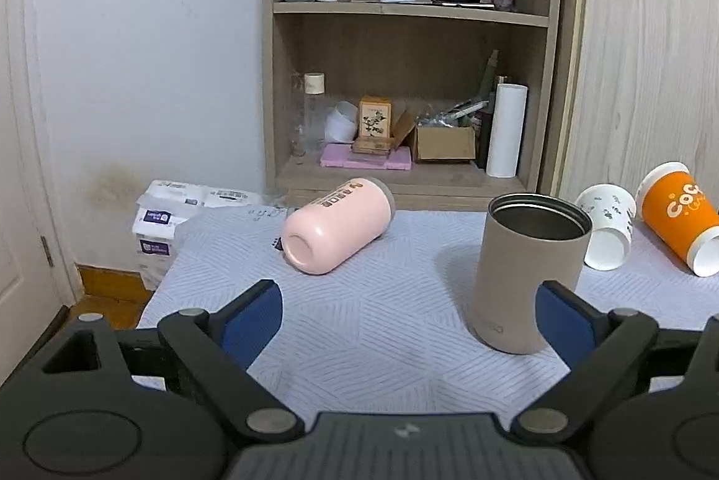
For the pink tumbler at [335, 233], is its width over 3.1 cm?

Yes

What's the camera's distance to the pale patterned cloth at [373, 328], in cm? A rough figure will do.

35 cm

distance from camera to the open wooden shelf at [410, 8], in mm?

720 mm

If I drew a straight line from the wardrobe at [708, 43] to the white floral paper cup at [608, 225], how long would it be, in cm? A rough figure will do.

51 cm

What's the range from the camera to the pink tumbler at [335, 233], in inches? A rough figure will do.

16 in

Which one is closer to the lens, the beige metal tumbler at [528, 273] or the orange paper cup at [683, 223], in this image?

The beige metal tumbler

